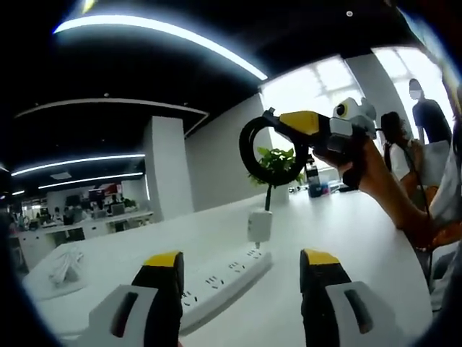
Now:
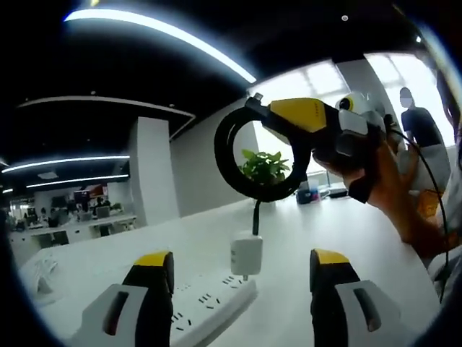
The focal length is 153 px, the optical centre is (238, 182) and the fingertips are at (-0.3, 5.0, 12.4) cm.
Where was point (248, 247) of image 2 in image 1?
[261, 219]
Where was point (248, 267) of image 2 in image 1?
[261, 235]
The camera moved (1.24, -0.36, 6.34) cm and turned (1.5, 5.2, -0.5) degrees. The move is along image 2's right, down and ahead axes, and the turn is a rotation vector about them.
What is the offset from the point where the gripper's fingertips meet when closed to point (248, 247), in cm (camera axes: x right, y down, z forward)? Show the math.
In image 1: (261, 219)
Lens distortion: too large to triangulate
Estimated depth ≈ 15.7 cm
Right of the camera ≈ 1.1 cm
Down from the camera ≈ 7.1 cm
Offset = (right, down, depth) - fingertips = (1.1, 7.1, 15.7) - (-0.3, 5.0, 12.4) = (1.4, 2.1, 3.3) cm
Would closing now pinch that exact spot? no
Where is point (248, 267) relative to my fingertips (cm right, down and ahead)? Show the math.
In image 1: (261, 235)
Lens distortion: too large to triangulate
Estimated depth ≈ 15.5 cm
Right of the camera ≈ 1.2 cm
Down from the camera ≈ 9.6 cm
Offset = (right, down, depth) - fingertips = (1.2, 9.6, 15.5) - (-0.3, 5.0, 12.4) = (1.5, 4.6, 3.1) cm
Would closing now pinch that exact spot? no
